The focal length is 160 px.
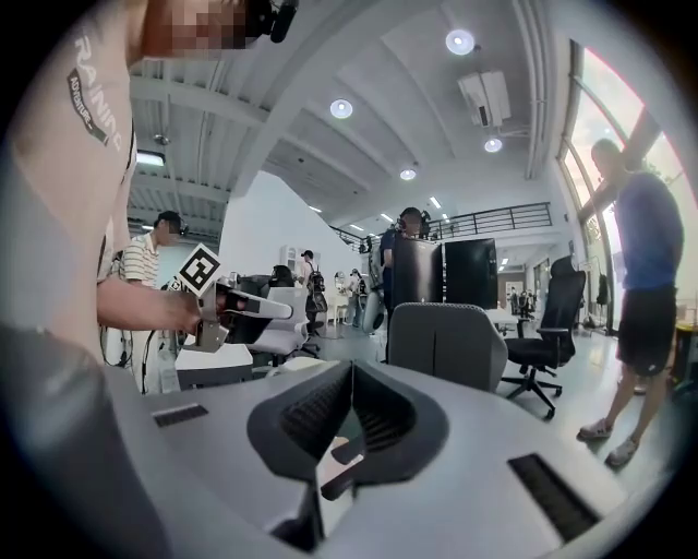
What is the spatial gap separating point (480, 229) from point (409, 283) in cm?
524.9

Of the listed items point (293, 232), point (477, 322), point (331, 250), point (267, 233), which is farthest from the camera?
point (331, 250)

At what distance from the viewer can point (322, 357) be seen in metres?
1.992

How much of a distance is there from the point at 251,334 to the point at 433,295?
1085 millimetres

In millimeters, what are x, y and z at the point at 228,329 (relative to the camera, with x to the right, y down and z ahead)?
(-204, 80, 228)

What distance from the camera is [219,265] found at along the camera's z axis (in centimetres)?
21.7

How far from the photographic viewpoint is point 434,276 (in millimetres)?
1073

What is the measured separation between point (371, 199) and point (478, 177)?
172.44 inches

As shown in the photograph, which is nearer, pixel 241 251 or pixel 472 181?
pixel 241 251

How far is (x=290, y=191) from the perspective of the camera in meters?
3.752

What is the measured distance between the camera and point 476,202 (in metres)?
4.367

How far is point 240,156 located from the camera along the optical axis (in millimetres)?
1637

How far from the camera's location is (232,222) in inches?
86.45

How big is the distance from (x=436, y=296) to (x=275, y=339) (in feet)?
4.355

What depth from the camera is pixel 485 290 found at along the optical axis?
899 millimetres

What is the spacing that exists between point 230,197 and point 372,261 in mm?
2511

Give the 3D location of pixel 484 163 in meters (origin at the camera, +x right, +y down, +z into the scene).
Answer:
(4.419, -3.917, 3.848)

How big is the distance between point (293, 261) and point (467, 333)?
3.728 metres

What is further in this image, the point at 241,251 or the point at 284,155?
the point at 284,155

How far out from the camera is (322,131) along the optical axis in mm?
4026

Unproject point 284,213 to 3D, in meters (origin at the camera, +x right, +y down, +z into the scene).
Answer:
(-1.629, -1.619, 3.611)

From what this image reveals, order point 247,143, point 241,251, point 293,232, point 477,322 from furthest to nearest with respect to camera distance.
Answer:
1. point 293,232
2. point 241,251
3. point 247,143
4. point 477,322

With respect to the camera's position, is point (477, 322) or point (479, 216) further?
point (479, 216)
